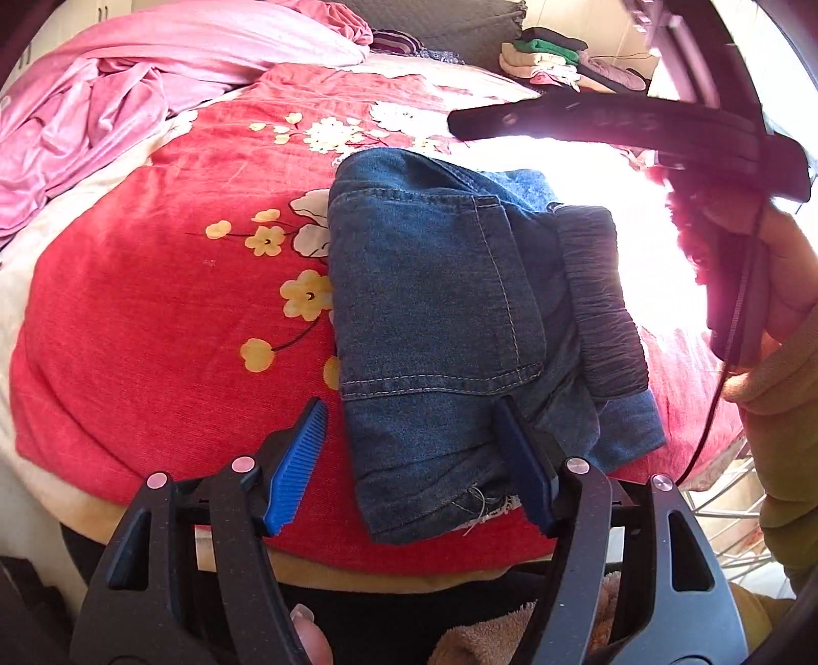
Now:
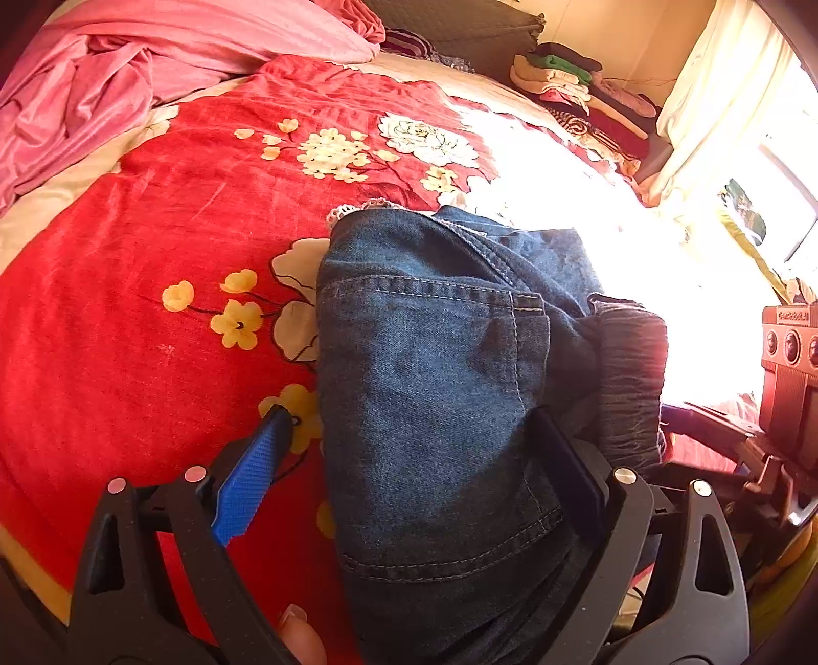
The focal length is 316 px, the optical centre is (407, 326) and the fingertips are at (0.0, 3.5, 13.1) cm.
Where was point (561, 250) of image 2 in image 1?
[525, 183]
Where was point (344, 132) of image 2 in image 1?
[341, 119]
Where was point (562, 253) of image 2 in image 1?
[526, 185]
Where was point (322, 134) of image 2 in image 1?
[322, 122]
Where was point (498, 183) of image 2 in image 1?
[475, 147]
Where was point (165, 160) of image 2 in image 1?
[192, 151]
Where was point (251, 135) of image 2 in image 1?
[263, 127]
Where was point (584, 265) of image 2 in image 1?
[547, 194]
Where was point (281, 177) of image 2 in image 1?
[293, 154]
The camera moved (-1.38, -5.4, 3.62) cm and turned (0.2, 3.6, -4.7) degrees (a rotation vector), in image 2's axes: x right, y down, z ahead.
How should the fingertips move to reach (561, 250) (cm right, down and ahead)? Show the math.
Match in image 1: (525, 183)
Lens distortion: too large to triangulate
Depth ≈ 18.5 cm
Right of the camera ≈ 10.0 cm
Down from the camera ≈ -5.0 cm
Offset = (right, down, depth) - fingertips = (10.0, -5.0, 18.5) - (0.0, 3.5, 13.1) = (10.0, -8.5, 5.4) cm
Between the fingers? no
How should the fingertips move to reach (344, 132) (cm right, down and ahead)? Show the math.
Match in image 1: (341, 119)
Lens distortion: too large to triangulate
Depth ≈ 25.3 cm
Right of the camera ≈ -5.9 cm
Down from the camera ≈ -18.3 cm
Offset = (right, down, depth) - fingertips = (-5.9, -18.3, 25.3) - (0.0, 3.5, 13.1) = (-5.9, -21.8, 12.2) cm
Between the fingers? no
